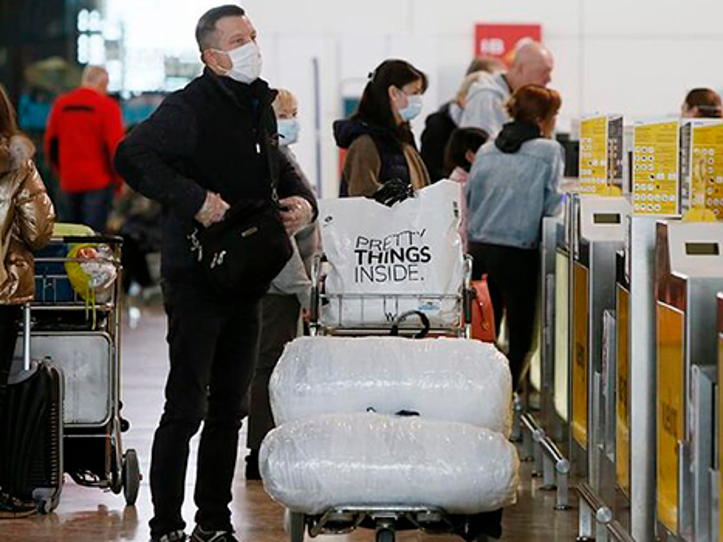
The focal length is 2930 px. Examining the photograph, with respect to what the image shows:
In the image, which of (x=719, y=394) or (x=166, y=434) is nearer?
(x=719, y=394)

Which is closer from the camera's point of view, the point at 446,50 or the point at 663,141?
the point at 663,141

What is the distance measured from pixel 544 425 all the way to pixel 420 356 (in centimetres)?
426

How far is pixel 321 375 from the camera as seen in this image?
317 inches

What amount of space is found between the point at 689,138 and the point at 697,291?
1.35m

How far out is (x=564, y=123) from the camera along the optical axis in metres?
23.0

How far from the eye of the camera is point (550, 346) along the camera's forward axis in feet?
39.9

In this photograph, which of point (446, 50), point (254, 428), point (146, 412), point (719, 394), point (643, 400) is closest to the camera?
point (719, 394)

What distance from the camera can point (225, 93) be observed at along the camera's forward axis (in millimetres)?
8840

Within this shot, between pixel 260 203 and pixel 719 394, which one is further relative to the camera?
pixel 260 203

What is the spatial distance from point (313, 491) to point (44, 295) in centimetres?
347

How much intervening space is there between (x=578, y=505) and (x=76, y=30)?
1708 centimetres

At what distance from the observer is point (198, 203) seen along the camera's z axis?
8538 mm

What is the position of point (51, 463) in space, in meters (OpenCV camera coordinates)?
(-1.11, 0.69, 10.48)

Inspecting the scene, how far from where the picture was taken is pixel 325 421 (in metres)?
7.69

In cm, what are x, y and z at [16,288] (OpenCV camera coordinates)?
(-120, 6, 1015)

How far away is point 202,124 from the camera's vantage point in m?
8.80

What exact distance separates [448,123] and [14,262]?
6783 mm

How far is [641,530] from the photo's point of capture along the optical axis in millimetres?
8026

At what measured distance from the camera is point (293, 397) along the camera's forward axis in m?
8.03

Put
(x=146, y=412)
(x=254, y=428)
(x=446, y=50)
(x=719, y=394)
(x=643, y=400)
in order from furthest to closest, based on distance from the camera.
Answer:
(x=446, y=50) > (x=146, y=412) > (x=254, y=428) > (x=643, y=400) > (x=719, y=394)

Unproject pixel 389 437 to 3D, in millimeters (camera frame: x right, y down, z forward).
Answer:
(72, 431, 7574)

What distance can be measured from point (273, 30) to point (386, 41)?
875 mm
